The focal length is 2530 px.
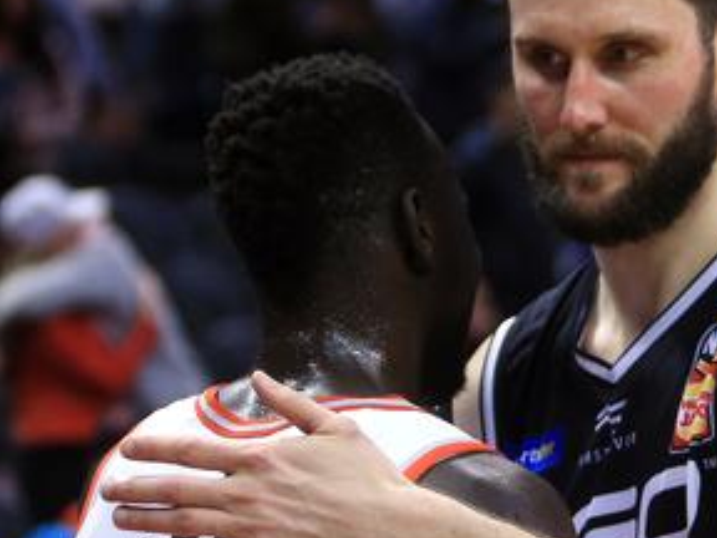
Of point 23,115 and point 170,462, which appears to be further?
point 23,115

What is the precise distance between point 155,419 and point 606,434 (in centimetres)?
74

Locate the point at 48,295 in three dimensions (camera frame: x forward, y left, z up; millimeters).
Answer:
(10215, 1234, -104)

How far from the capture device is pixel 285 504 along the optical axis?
2.98 meters

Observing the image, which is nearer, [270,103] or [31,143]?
[270,103]

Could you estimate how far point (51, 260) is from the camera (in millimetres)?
10459

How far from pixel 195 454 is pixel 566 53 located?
94 cm

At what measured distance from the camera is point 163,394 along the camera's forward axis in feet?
33.7

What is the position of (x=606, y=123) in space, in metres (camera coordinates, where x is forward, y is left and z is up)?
(3.59, -0.35, 0.21)

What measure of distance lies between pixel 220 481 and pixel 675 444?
88 cm

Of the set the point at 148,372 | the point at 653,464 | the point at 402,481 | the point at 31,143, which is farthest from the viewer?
the point at 31,143

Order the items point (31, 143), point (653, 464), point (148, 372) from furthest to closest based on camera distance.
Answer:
point (31, 143)
point (148, 372)
point (653, 464)

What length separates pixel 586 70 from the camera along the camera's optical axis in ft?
11.8

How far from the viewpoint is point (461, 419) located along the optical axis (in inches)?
165

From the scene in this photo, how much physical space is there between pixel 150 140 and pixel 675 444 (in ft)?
36.0

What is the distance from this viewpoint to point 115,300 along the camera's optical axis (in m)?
10.2

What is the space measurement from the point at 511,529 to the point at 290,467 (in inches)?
11.1

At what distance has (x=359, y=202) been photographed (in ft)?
11.2

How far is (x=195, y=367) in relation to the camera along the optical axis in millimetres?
11080

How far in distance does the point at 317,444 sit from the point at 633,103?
0.85m

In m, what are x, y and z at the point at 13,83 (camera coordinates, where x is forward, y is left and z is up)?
(14.57, 1.96, 1.06)

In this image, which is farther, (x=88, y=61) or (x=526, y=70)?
(x=88, y=61)

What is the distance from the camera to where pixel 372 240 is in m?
3.42
